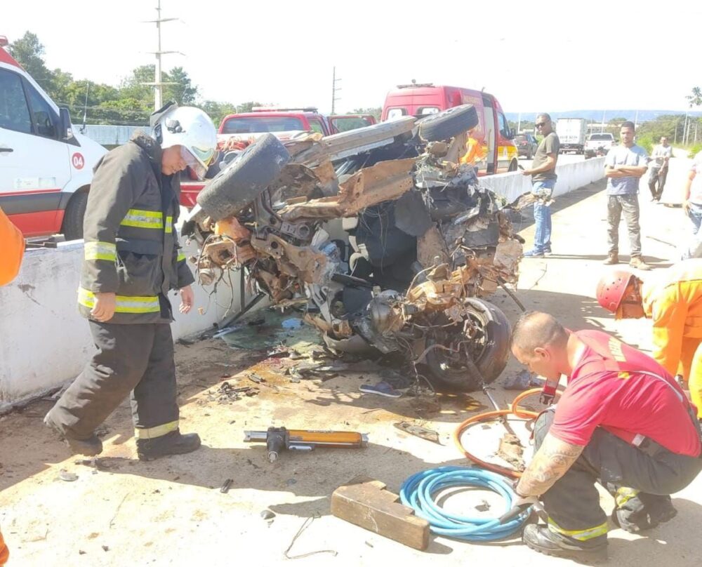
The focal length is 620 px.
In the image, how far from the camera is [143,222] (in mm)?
3264

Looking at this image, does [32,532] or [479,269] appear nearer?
[32,532]

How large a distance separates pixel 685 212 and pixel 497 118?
7711 millimetres

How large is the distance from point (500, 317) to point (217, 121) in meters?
44.1

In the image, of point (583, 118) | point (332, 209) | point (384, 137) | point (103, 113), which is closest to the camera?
point (332, 209)

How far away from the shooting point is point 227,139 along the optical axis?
30.7 feet

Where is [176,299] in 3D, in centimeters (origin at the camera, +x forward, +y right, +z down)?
(537, -152, 14)

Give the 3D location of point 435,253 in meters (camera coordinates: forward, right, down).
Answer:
(4.73, 0.65, -0.23)

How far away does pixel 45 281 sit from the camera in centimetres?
423

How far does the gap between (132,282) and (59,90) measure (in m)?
39.8

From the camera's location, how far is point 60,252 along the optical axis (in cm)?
437

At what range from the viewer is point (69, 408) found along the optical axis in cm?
329

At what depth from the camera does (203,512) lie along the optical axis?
3.05m

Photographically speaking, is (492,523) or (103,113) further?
(103,113)

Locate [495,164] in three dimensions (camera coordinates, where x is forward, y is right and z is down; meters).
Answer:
(13.73, 3.20, -2.64)

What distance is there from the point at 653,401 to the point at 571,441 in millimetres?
386

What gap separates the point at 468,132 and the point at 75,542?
434cm

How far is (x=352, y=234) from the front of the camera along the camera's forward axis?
5.31 meters

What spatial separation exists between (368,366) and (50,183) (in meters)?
4.46

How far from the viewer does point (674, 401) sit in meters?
2.51

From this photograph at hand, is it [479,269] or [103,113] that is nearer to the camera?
[479,269]

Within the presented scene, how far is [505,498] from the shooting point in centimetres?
315

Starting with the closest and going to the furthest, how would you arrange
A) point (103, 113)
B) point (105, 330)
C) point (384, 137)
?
1. point (105, 330)
2. point (384, 137)
3. point (103, 113)
